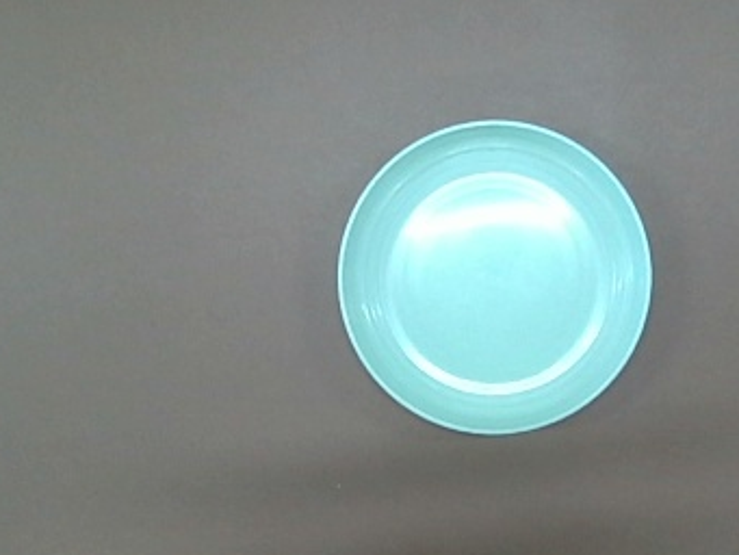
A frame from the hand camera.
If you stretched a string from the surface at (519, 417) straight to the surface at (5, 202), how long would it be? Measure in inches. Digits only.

14.6

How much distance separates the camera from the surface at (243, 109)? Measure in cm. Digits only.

57.5

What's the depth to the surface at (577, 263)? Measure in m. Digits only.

0.539

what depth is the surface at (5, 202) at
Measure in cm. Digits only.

59.7

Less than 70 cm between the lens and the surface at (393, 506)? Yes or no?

yes

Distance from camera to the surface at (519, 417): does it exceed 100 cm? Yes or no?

no

